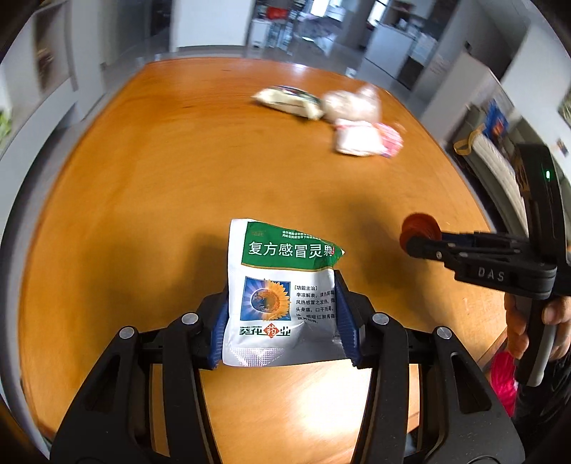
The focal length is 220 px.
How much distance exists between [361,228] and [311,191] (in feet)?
0.202

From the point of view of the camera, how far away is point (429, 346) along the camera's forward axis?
62 mm

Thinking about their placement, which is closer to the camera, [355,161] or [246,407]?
[246,407]

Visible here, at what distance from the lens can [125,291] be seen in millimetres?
123

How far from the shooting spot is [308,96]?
288 millimetres

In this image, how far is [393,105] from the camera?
0.488 m

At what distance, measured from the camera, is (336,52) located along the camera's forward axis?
2851 millimetres

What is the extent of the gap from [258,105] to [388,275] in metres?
0.283

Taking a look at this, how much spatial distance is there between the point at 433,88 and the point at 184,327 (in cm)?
341.5

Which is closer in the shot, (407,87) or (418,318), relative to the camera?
(418,318)

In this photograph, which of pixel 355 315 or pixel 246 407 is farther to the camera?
pixel 246 407

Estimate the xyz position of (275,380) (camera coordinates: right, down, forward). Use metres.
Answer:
(-0.008, 0.100, 0.121)

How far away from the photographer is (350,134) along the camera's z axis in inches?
10.54

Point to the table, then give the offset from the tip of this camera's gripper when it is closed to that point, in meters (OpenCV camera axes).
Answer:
(143, 214), offset (-0.122, -0.047, 0.028)

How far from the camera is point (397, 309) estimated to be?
0.557ft

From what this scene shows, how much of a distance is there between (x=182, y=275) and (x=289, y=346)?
0.314 ft

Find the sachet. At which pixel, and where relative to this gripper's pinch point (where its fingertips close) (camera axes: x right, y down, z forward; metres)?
(282, 293), offset (-0.002, -0.006, -0.032)

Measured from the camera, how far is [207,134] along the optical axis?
0.229 meters

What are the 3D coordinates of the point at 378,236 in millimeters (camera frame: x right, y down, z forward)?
(92, 7, 209)
